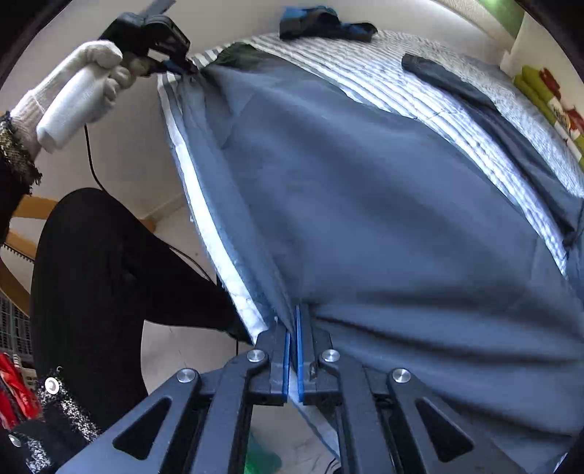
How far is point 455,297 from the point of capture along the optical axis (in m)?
0.112

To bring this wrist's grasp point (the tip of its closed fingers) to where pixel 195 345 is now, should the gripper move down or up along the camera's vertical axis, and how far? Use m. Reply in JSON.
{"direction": "down", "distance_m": 0.294}

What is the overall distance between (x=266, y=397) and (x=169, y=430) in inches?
1.32

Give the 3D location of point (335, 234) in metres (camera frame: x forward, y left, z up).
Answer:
(0.134, -0.025, 0.011)

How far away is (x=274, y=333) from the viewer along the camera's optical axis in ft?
0.313

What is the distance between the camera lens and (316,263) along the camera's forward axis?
131 mm

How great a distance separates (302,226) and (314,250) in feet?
0.058

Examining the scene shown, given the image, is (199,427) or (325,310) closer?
(199,427)

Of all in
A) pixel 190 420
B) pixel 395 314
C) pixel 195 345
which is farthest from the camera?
pixel 195 345

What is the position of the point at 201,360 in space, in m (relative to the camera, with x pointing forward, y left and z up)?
(0.696, 0.327, -0.377)

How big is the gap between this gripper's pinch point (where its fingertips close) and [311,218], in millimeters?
61

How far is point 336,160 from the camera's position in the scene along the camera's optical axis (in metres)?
0.145

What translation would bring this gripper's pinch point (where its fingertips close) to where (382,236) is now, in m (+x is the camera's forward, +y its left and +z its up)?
(0.002, -0.053, 0.048)

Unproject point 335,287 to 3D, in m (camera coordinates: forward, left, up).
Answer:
(0.127, -0.023, -0.019)

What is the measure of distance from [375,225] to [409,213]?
0.024 metres

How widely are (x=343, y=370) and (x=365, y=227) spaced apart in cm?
9.1

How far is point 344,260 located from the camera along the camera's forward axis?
12.7cm

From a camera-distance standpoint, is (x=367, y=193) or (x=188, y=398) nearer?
(x=188, y=398)

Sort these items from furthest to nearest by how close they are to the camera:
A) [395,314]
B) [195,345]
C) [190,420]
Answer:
[195,345]
[395,314]
[190,420]

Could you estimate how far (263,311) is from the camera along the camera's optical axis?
0.383ft

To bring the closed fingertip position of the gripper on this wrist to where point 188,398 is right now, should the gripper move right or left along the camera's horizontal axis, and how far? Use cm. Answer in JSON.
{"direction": "left", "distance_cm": 3.2}

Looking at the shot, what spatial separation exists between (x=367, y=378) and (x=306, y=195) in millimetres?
116

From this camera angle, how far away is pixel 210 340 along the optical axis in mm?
722

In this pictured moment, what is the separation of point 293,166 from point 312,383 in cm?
13.8

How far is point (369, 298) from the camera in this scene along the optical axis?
0.124 meters

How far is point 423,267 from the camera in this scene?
4.68 inches

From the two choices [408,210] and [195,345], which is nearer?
[408,210]
